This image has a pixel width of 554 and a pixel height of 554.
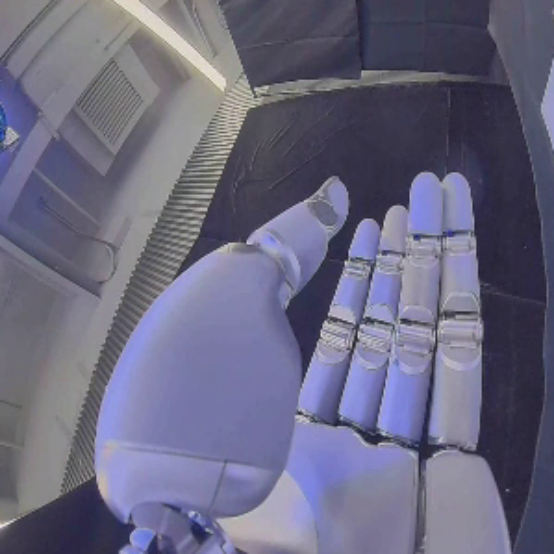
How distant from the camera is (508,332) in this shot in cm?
53.5

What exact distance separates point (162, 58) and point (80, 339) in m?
1.90

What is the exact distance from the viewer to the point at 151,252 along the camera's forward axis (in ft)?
4.92

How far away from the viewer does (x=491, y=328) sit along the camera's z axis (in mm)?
567

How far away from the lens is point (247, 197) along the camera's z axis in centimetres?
119.0

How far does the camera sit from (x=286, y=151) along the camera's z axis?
116.0 centimetres

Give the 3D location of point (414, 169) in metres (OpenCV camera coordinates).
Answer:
(0.509, -0.322, 0.815)

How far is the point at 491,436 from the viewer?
0.48 meters

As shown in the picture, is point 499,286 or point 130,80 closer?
point 499,286

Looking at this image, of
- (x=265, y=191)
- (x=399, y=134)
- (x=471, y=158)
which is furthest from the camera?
(x=265, y=191)

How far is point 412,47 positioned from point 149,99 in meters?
1.91

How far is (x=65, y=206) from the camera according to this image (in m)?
1.48

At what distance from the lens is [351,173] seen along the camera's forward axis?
3.107ft

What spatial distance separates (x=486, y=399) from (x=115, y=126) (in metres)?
2.44

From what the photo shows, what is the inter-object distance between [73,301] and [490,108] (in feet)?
8.21

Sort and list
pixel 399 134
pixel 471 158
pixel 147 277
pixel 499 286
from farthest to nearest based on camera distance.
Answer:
1. pixel 147 277
2. pixel 399 134
3. pixel 471 158
4. pixel 499 286

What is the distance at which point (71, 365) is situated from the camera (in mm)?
1320

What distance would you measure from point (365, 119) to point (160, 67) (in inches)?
71.32

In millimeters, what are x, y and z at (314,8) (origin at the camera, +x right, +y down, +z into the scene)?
(154, -940, 846)

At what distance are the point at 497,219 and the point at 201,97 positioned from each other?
2200 millimetres

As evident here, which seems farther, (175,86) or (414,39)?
(175,86)

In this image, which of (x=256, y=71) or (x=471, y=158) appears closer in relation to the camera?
(x=471, y=158)

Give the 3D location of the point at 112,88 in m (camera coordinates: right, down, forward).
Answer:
(-1.239, -1.122, 1.435)
